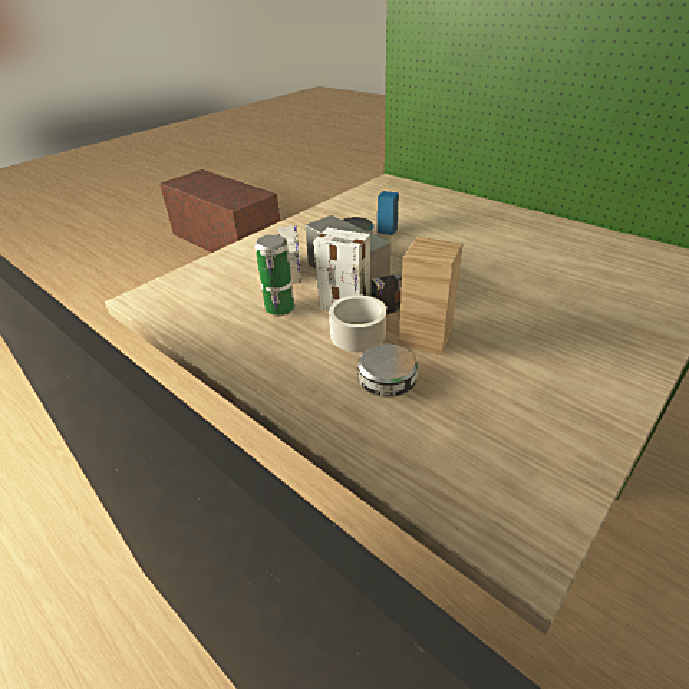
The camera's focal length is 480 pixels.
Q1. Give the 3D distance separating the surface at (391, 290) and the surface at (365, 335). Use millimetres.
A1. 112

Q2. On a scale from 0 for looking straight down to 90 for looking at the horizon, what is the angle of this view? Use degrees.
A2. 52

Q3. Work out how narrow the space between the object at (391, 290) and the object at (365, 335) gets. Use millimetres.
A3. 11

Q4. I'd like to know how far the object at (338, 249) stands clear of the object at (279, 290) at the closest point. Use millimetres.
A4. 44

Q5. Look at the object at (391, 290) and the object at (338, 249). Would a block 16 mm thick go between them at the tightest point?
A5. No.

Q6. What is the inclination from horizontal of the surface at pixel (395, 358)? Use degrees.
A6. 0

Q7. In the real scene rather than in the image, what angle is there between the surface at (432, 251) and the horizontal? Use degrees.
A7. 0

